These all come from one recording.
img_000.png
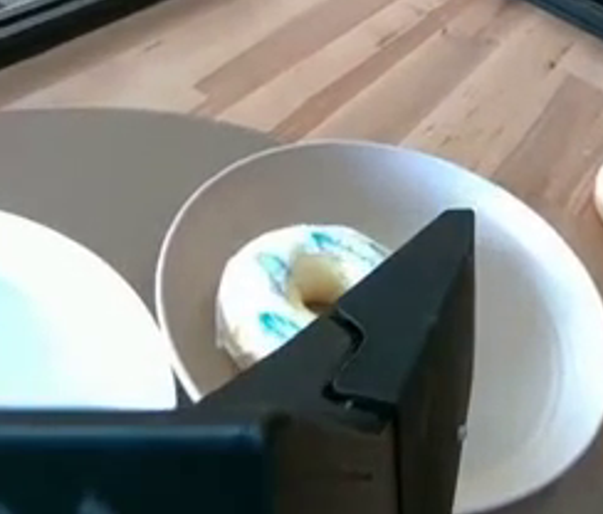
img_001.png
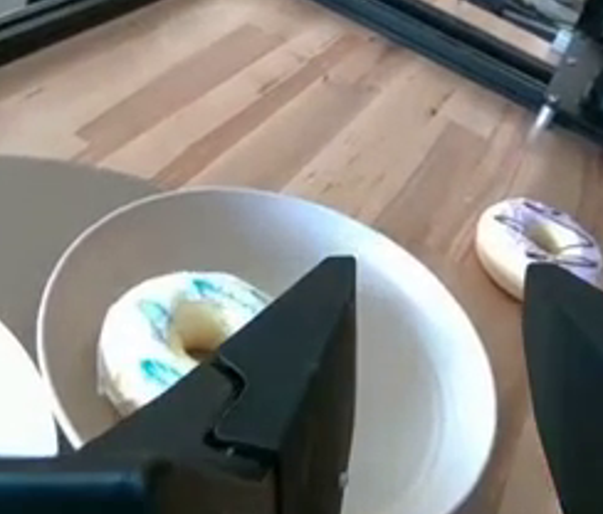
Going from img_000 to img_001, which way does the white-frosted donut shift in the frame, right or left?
Left
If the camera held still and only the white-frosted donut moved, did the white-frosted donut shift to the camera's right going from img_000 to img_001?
No
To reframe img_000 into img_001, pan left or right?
Right
